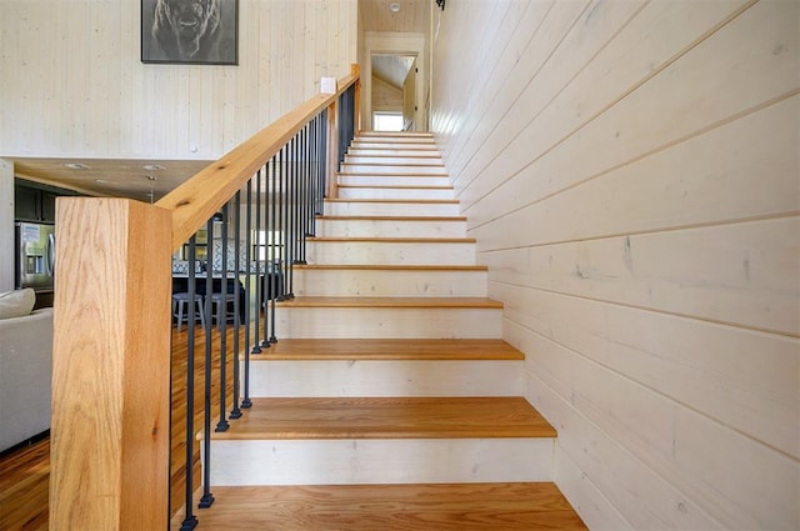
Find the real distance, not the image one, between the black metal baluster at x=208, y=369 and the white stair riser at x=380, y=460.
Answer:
64.0 centimeters.
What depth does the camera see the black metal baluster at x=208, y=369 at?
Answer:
135.6 centimeters.
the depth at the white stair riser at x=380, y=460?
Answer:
137.7 centimeters.
